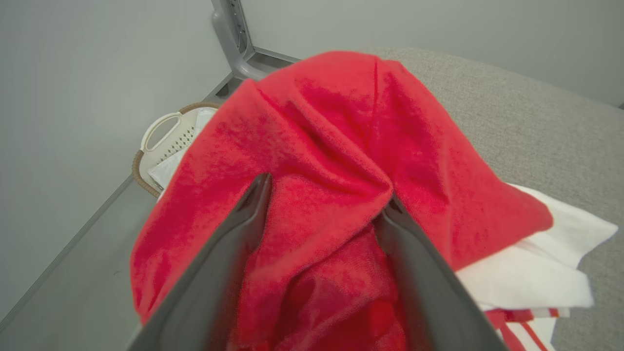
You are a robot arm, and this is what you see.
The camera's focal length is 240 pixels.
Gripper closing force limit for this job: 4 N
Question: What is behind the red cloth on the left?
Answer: It is a pale basket with holes and a tan rim.

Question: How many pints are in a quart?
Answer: Two pints.

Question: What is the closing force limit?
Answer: 4 N

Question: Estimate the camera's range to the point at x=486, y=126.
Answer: ~230 millimeters

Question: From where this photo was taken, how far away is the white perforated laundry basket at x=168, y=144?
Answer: ~544 millimeters

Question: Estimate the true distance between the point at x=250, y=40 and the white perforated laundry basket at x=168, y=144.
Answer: ~435 millimeters

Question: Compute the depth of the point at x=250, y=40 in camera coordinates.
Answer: ~757 millimeters

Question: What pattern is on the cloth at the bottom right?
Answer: Red and white stripes.

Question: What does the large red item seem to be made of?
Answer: It seems to be made of soft fabric.

